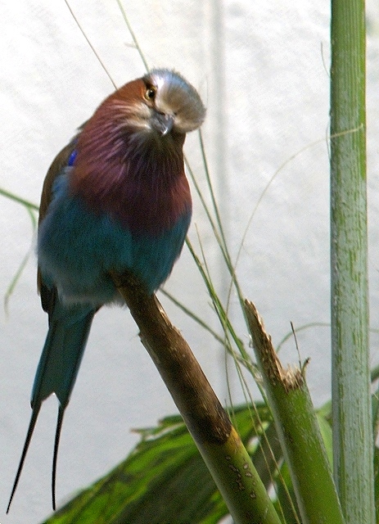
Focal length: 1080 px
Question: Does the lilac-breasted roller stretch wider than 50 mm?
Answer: Yes.

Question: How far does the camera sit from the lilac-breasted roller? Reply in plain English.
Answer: Looks like 744 mm.

